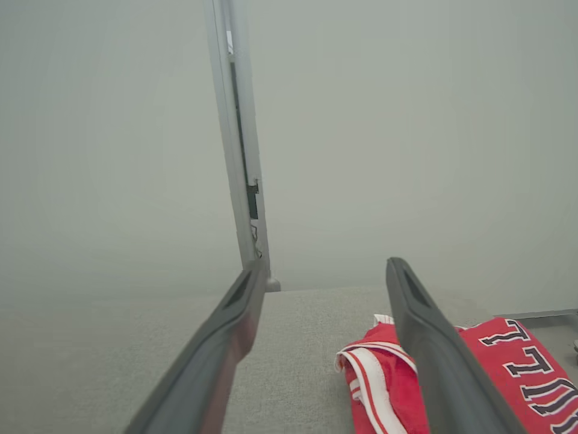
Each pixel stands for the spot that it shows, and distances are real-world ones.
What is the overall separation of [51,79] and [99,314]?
523 mm

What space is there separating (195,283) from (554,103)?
3.184ft

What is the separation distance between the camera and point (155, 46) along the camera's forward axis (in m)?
0.65

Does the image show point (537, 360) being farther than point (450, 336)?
Yes

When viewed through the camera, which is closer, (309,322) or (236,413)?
(236,413)

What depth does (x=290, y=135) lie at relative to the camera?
2.252 feet

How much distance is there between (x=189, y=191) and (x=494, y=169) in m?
0.73

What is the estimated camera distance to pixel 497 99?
2.087ft

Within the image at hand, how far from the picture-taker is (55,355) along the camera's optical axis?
361 millimetres

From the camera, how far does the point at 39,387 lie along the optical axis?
0.31 meters

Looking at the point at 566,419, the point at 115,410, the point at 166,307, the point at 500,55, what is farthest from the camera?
the point at 500,55

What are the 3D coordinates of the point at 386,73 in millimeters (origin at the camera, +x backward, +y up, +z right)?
(-641, 311, 210)

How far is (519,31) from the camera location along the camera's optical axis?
0.59 metres

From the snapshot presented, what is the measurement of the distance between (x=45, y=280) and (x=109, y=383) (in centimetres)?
63.1

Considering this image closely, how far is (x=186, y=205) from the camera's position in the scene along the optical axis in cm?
73.1

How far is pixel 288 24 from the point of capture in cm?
63.3

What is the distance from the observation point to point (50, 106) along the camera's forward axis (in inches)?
26.81

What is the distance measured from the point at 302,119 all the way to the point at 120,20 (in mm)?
404

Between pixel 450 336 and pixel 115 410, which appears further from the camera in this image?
pixel 115 410

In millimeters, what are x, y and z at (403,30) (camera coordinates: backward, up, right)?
(-620, 391, 239)

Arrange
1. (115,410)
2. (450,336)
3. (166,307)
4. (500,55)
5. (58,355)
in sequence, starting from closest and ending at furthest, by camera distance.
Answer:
(450,336) < (115,410) < (58,355) < (166,307) < (500,55)

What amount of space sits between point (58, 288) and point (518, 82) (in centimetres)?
120.4

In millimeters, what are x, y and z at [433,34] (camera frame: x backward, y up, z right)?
(-615, 385, 305)
